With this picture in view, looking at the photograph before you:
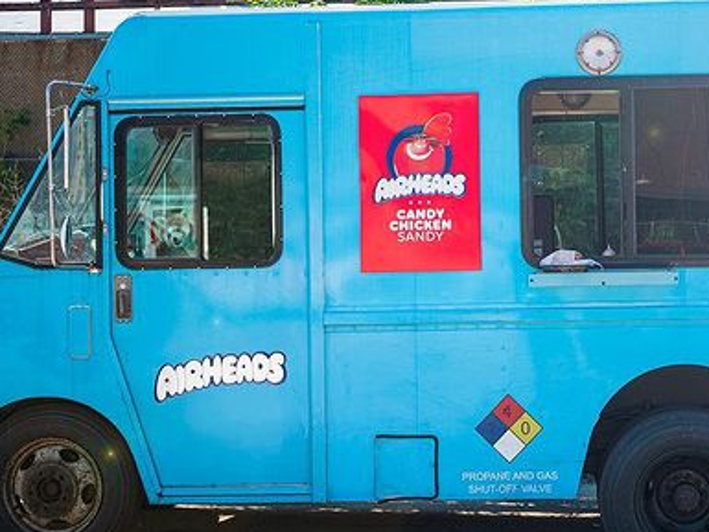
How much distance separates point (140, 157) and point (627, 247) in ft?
8.63

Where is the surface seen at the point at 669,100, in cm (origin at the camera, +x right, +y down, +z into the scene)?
(164, -86, 619)

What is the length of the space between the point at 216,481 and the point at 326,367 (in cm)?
86

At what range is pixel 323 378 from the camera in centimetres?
647

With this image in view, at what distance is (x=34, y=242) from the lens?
22.2 feet

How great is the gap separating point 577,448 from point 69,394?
8.84 feet

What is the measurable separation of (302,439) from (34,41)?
756 cm

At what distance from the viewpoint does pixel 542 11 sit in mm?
6287

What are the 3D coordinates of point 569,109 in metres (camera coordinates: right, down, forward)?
(1.13, -0.82, 6.26)

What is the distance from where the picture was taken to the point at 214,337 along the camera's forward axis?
6.56 meters

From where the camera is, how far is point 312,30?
648cm

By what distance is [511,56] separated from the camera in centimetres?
630

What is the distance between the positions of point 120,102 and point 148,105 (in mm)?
150

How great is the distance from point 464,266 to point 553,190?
0.61 meters

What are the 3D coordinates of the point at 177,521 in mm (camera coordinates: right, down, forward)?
(-1099, 1605, 7895)

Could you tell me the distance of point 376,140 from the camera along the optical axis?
6398 mm

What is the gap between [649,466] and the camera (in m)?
6.08

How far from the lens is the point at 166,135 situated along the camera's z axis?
6618mm
